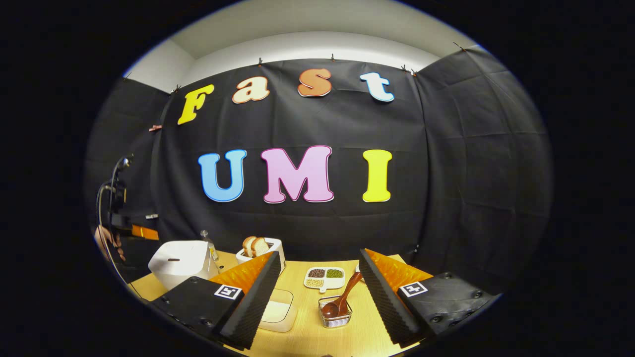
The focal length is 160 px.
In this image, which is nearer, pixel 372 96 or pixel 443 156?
pixel 443 156

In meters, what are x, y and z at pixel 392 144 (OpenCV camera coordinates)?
(0.413, -0.241, 0.795)

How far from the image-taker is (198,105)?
0.676 m

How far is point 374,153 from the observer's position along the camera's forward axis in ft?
2.591

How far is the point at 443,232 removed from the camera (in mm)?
673

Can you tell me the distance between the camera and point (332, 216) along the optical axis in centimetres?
79.3

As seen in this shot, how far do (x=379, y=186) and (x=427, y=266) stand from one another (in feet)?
2.351

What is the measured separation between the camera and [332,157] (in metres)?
0.782

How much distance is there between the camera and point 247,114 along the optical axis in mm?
750

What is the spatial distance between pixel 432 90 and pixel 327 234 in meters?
1.257

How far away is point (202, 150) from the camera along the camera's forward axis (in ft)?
2.379

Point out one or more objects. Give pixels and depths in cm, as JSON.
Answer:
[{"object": "wooden spoon", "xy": [342, 299], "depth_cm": 30.9}]

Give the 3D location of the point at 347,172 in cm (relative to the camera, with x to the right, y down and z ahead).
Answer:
(14.5, -5.6, 78.7)

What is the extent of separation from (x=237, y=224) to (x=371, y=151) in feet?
2.795

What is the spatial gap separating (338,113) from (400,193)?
60.4cm

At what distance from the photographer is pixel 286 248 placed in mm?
791
